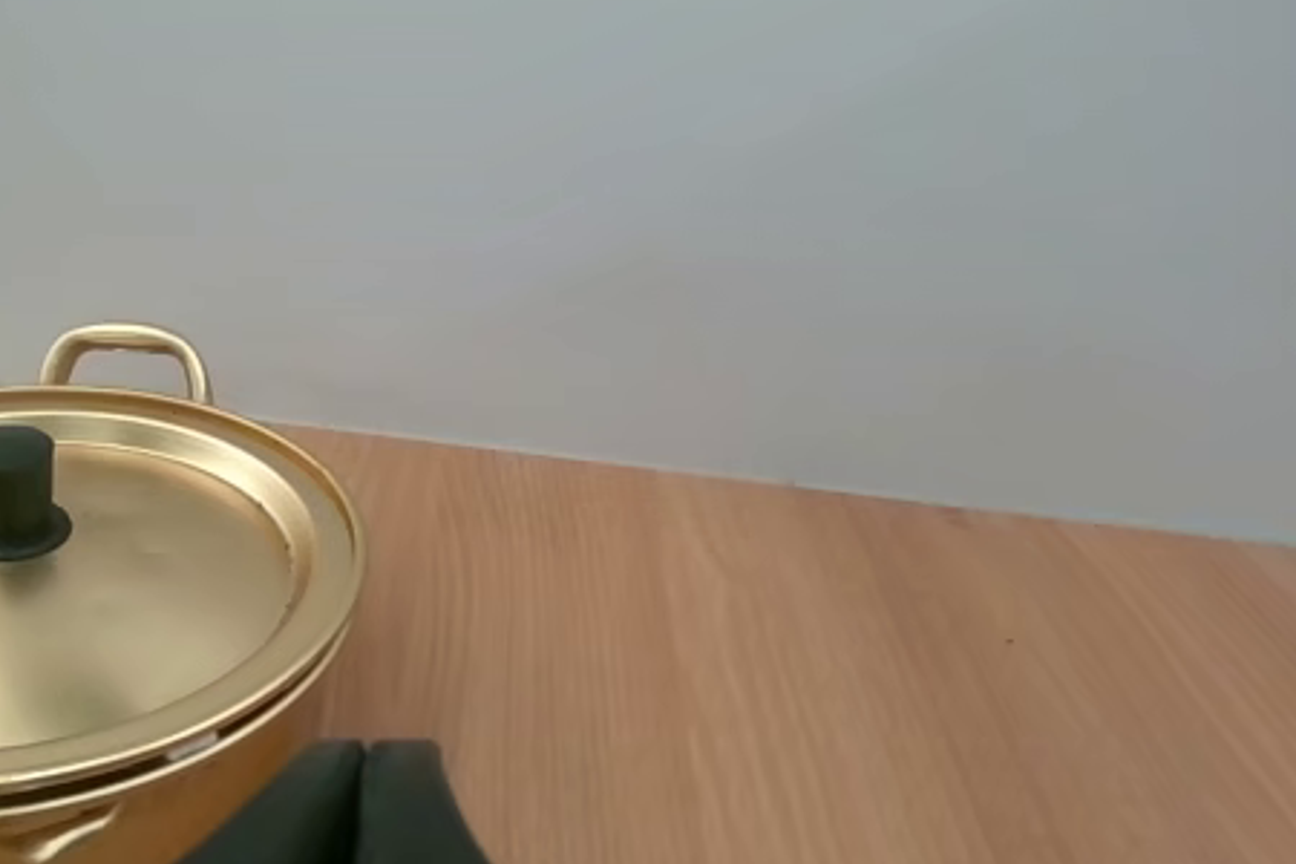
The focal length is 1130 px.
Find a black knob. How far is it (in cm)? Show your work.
Pixel: (7, 519)
Opposite edges: (10, 424), (10, 560)
Span in the image = 560 - 424 = 136 px
Real span: about 3.1 cm
Depth = focal length * real span / span in the image = 1130 * 3.1 / 136 = 25.8 cm
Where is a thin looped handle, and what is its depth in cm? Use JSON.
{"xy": [122, 335], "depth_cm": 36.4}
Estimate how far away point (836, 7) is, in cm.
40.0
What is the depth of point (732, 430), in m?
0.49
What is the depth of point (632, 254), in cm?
45.2
